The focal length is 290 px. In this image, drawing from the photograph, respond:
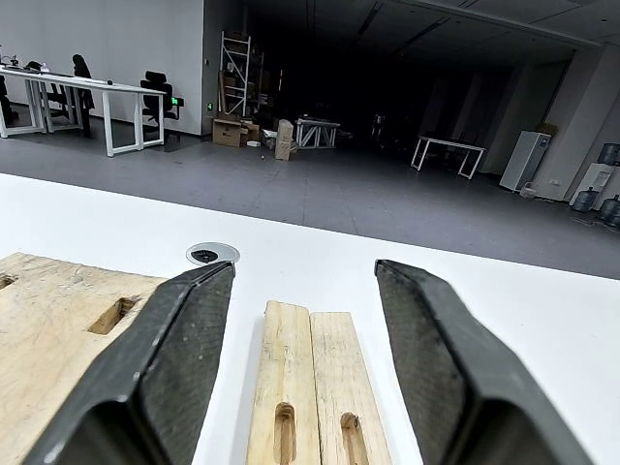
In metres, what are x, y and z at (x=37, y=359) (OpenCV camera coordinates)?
(-0.148, 0.060, 0.159)

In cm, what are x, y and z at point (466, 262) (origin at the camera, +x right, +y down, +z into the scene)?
(24.0, 1.7, 44.4)

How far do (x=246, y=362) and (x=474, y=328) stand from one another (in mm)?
190

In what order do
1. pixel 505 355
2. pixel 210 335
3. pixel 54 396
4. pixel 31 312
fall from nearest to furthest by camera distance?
pixel 505 355, pixel 210 335, pixel 54 396, pixel 31 312

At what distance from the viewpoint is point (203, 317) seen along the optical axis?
2.99 inches

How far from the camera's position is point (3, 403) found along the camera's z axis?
135 mm

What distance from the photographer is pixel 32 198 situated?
38.9cm

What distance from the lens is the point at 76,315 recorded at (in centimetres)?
19.2

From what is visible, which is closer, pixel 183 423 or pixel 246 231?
pixel 183 423

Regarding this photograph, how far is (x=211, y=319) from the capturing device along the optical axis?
0.266 feet

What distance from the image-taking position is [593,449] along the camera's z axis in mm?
201

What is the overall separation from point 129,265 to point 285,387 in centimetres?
21.4

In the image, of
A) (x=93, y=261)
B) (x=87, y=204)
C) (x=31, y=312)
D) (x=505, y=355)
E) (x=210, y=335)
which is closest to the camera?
(x=505, y=355)

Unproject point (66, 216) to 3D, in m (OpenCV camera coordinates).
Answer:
(-0.296, -0.042, 0.362)

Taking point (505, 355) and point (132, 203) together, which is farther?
point (132, 203)

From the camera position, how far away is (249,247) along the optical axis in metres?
0.371

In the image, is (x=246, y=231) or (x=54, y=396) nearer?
(x=54, y=396)

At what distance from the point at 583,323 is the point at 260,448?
410 millimetres

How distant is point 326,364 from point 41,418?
15.2 cm

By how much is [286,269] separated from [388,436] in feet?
0.642

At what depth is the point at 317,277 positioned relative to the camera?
1.110ft

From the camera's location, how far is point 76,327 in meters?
0.183

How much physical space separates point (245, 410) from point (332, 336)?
79 millimetres
